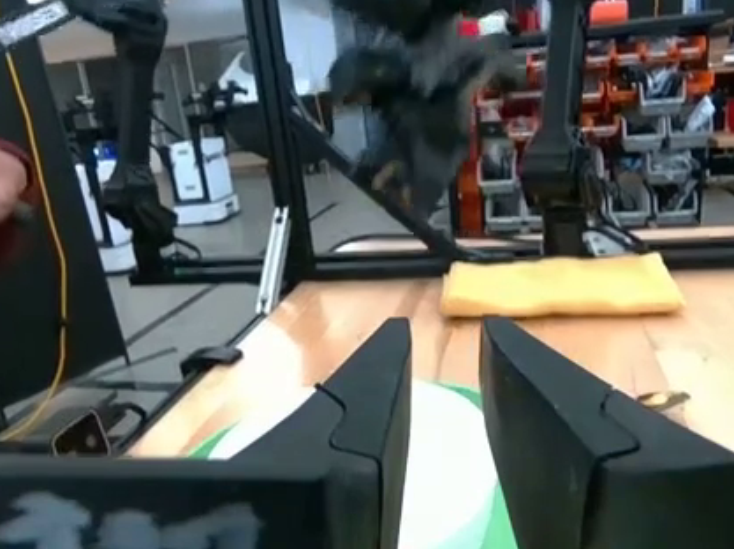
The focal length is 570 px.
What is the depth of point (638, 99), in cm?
208.2
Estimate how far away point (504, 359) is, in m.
0.087
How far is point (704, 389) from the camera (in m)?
0.439
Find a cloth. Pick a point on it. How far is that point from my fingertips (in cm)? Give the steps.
Where the fingertips would meet: pixel (443, 339), depth ≈ 10.9 cm
Cloth: pixel (564, 285), depth ≈ 62.0 cm
Ahead = object depth − fingertip depth = 62.0 − 10.9 = 51.1 cm
Right of the fingertips ≈ 18.1 cm
Down from the fingertips ≈ 2.9 cm
Distance = √(ahead² + right² + down²) = √(51.1² + 18.1² + 2.9²) = 54.3 cm
